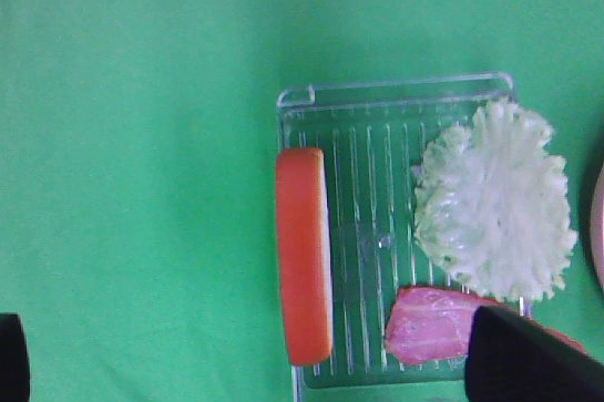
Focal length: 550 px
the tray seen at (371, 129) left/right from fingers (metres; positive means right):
0.085
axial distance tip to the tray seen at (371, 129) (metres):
0.250
